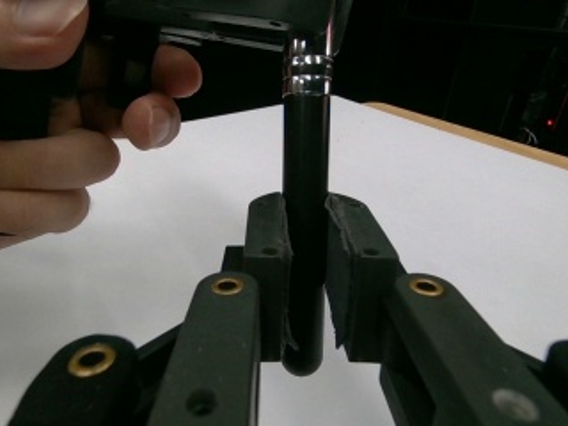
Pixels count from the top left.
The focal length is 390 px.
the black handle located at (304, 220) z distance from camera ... 9.3 cm
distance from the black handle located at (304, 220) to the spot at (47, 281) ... 20.5 cm
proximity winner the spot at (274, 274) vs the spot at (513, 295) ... The spot at (274, 274)
